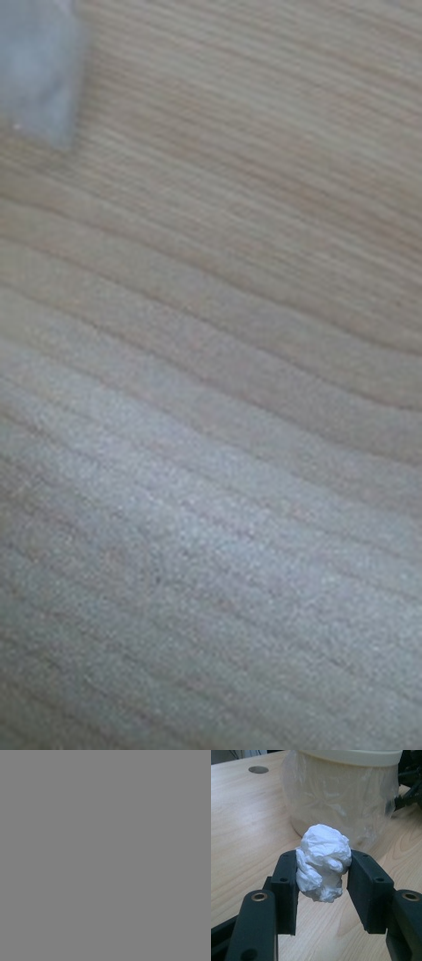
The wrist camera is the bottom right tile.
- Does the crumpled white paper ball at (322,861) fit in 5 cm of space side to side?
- yep
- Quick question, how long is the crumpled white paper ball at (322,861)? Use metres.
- 0.040 m
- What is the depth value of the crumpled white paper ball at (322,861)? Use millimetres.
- 93 mm
